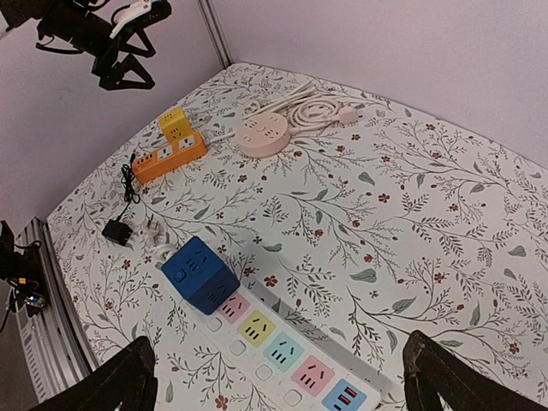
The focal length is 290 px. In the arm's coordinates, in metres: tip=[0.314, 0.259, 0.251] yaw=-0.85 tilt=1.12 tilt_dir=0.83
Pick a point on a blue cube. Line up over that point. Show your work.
Blue cube: at (200, 276)
Where the gripper would land: (327, 383)
Gap right in the picture ≈ -0.118 m
Gap up in the picture ≈ 0.111 m
Picture right, in the arm's axes = (cos(yaw), sin(yaw)) = (cos(-0.85), sin(-0.85)) = (0.660, -0.751)
Picture up, in the arm's axes = (-sin(yaw), cos(yaw)) = (0.751, 0.660)
Move = gap right × picture right + gap up × picture up = -0.118 × (0.660, -0.751) + 0.111 × (0.751, 0.660) = (0.005, 0.162) m
New position = tip + move = (0.314, 0.259) + (0.005, 0.162) = (0.319, 0.421) m
Distance to move = √(0.005² + 0.162²) = 0.162 m
Lined up to begin with (within 0.02 m)? 0.162 ≥ 0.02, so no
